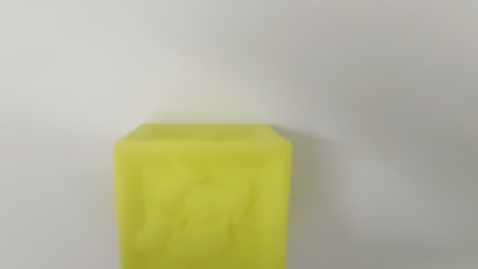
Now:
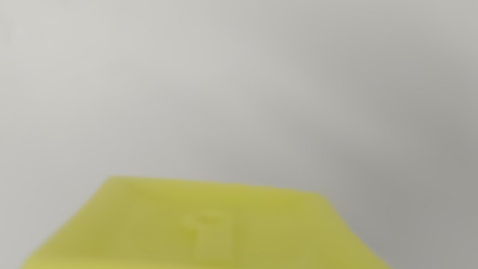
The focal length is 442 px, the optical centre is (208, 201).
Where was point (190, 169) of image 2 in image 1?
hidden
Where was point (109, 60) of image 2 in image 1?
[21, 48]
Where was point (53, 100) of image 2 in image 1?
out of view
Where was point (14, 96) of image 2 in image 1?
out of view
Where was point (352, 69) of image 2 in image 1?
[441, 32]
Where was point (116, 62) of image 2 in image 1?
[33, 50]
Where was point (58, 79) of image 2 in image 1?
out of view
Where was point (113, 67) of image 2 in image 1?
[28, 58]
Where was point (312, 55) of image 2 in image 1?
[369, 12]
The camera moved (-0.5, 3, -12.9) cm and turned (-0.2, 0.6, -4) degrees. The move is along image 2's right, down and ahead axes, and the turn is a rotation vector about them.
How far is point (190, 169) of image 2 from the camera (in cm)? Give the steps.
In image 1: hidden, so can't triangulate
Estimated depth ~ 32.7 cm
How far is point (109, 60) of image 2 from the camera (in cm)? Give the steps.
In image 1: (21, 48)
Lens distortion: small
With the camera's turn undone = (21, 48) rotated by (0.2, -0.6, 4) degrees = (27, 33)
Parallax in x = 27 - 109 = -82 px
Pixels from centre = 27 - 208 = -181 px
Depth = (focal length * move right - pixels from centre * move ahead) / parallax = (442 * (-0.5) - (-181) * (-12.9)) / (-82) = (-221 - 2334.9) / (-82) = -2555.9 / (-82) = 31.2 cm
